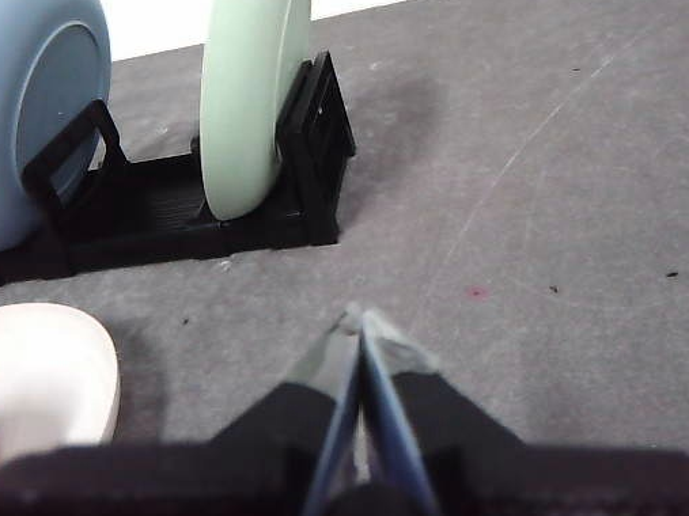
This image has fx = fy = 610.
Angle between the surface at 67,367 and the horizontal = 33°
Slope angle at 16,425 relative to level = 4°
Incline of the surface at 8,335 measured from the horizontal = 38°
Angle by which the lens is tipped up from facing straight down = 53°
